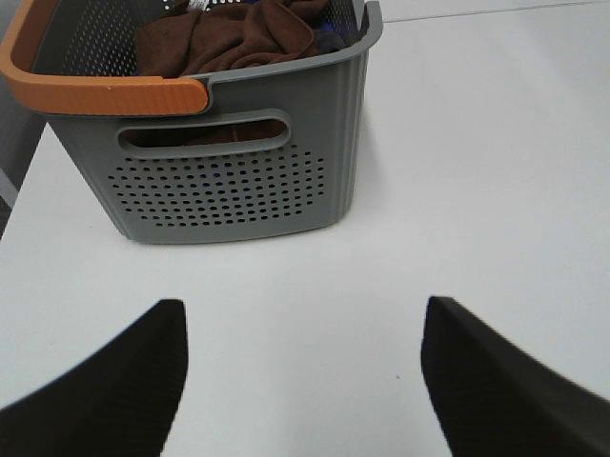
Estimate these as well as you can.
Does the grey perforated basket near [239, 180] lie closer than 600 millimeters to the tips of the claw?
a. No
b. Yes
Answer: b
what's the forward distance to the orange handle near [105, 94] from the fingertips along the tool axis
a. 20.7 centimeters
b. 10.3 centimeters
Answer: a
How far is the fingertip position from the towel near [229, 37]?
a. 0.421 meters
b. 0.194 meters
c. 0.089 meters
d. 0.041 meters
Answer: a
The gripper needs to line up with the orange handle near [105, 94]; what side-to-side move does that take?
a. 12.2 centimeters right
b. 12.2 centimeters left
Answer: b
